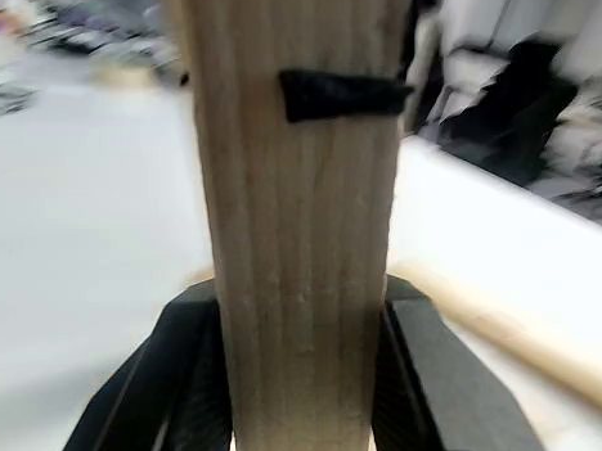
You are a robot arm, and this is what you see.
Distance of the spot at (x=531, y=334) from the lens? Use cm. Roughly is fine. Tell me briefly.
The scene depth at the spot at (x=531, y=334) is 33 centimeters.
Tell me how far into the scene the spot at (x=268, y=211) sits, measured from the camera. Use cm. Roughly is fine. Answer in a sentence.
The camera is separated from the spot at (x=268, y=211) by 6 centimeters.
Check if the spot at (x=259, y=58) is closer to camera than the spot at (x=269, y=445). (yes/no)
Yes
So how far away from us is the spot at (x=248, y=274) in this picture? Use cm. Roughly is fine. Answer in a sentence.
The spot at (x=248, y=274) has a depth from the camera of 7 centimeters.
